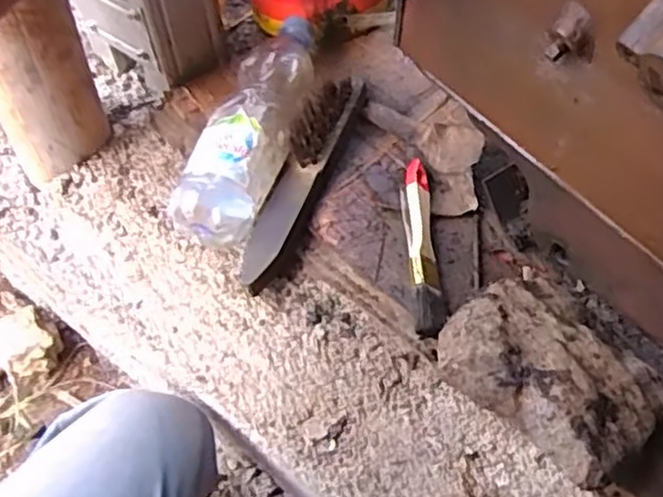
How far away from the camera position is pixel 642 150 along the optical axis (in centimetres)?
37.4

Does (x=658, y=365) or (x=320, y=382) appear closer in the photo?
(x=658, y=365)

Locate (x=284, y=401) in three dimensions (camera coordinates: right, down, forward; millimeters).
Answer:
(-36, 124, 567)

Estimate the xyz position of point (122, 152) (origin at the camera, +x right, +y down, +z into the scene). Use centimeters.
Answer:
(-18.5, -8.6, 65.5)

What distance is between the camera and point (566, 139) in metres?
0.413

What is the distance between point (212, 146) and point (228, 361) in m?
0.175

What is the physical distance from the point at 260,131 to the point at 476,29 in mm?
208

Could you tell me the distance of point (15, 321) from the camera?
2.980 feet

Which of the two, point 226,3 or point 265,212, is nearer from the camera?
point 265,212

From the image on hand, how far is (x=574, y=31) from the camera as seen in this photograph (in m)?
0.369

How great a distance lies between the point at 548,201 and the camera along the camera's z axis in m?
0.493

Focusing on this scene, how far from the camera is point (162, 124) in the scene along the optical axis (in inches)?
26.18

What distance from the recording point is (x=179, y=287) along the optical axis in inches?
23.65

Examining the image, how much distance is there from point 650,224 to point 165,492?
0.451m

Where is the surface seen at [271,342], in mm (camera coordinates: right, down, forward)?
(-47, 76, 571)

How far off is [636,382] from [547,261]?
5.43 inches

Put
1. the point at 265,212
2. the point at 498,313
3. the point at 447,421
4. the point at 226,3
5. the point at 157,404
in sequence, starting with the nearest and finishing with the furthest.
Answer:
the point at 498,313
the point at 447,421
the point at 265,212
the point at 157,404
the point at 226,3

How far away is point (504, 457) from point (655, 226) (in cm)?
21.3

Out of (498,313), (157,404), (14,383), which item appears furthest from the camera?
(14,383)

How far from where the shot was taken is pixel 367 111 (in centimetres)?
65.0

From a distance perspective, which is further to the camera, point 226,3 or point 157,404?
point 226,3

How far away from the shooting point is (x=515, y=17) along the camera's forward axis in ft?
1.339

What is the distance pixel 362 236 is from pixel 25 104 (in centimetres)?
28.3
